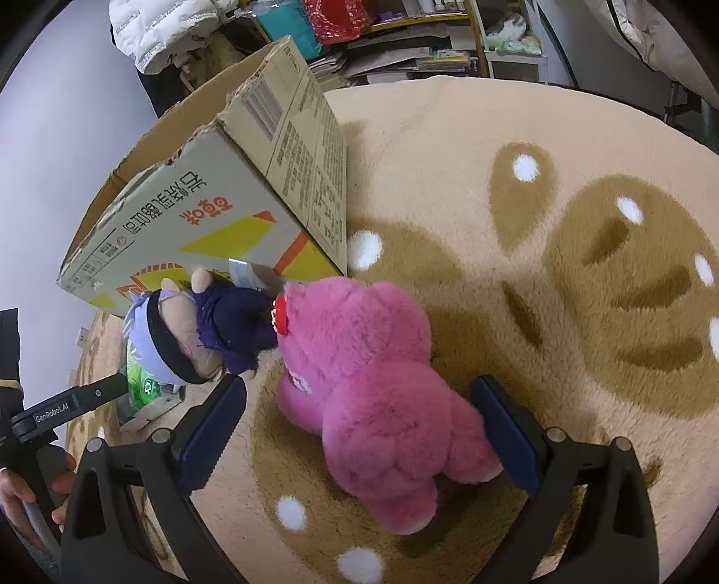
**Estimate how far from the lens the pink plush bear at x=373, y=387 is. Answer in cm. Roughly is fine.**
9 cm or so.

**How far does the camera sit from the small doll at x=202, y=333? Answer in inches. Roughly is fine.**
Looks like 5 in.

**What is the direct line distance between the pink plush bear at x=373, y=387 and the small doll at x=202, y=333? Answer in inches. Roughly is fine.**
Just about 4 in.

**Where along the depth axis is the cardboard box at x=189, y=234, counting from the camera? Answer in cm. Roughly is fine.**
It's about 10 cm away.

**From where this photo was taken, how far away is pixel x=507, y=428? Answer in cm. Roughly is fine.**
About 7 cm from the camera.

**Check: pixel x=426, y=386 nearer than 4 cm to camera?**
no

